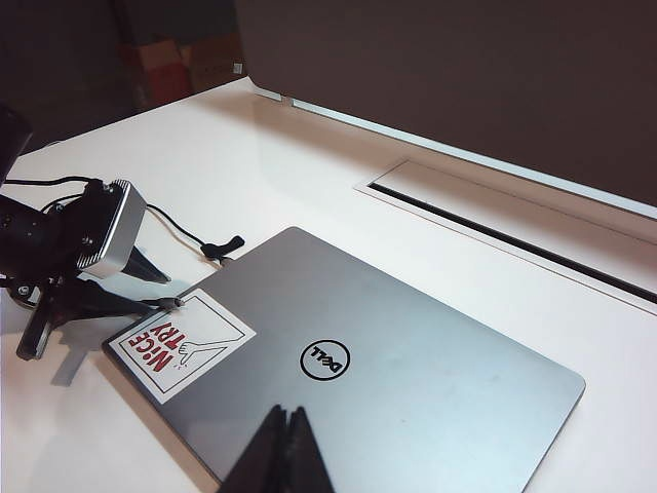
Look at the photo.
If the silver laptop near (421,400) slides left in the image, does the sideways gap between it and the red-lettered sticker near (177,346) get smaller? yes
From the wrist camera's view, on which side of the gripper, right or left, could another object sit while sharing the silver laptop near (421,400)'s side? right
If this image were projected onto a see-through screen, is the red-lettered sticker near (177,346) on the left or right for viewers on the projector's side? left
